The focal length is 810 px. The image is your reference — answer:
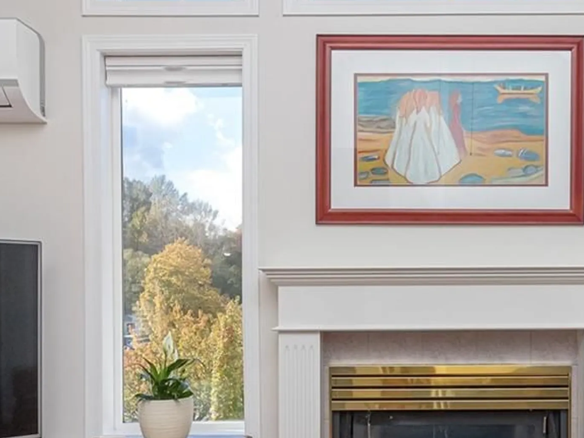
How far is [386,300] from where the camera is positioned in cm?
298

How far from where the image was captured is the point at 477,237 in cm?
309

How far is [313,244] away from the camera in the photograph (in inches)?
126

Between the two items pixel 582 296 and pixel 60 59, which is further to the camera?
pixel 60 59

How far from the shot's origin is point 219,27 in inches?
132

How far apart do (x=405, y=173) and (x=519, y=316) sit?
708mm

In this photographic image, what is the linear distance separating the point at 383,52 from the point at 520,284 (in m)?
1.04

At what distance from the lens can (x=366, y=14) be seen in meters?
3.27

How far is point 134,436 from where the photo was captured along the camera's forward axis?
3244 mm

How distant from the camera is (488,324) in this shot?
292cm

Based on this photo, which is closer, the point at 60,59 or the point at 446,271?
the point at 446,271

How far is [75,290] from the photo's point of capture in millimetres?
3327

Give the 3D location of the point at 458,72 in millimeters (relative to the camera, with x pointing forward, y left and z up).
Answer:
(3177, -652, 558)

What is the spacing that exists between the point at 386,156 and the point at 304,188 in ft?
1.12

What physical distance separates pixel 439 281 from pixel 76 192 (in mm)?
1451

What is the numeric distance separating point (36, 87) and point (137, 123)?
0.39 metres

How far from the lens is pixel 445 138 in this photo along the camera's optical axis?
3.15 meters

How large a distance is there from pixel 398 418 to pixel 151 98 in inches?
64.1

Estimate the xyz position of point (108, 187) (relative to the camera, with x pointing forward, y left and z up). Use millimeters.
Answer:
(3439, 701, 107)

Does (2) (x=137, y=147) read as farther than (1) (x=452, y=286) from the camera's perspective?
Yes

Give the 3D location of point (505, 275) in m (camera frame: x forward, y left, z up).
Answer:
(2.92, -0.79, -0.20)
